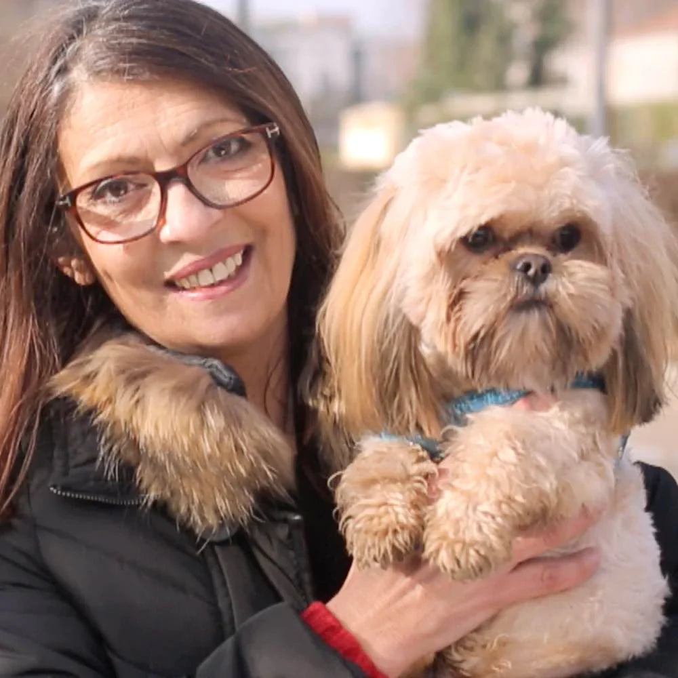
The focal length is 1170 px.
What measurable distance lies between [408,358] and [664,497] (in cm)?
72

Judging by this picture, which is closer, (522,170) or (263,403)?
(522,170)

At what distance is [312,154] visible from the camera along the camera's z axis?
8.01 ft

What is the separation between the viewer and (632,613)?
2090mm

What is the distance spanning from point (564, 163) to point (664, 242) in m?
0.32

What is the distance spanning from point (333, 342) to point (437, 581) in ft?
1.63

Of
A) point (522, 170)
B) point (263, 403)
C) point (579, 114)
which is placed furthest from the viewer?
point (579, 114)

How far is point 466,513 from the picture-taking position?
1.92 m

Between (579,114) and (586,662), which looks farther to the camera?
(579,114)

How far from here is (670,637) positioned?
86.0 inches

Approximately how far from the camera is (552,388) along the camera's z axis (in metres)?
2.07

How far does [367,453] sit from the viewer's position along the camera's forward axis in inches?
83.7

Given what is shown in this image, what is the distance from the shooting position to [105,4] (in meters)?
2.27

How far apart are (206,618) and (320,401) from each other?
53 centimetres

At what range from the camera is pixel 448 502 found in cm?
196

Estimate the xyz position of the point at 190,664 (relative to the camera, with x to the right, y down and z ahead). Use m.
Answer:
(-0.25, 0.55, 1.98)

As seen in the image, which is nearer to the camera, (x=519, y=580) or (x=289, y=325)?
(x=519, y=580)

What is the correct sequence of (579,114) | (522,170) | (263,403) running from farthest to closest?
(579,114), (263,403), (522,170)

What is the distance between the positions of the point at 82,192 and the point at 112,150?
0.12 metres

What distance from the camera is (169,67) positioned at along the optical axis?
2168mm

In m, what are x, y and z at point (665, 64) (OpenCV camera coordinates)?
(9.31, -7.82, 33.41)

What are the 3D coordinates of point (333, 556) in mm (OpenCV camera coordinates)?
(-10, 417, 2250)

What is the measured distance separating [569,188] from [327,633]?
0.84m
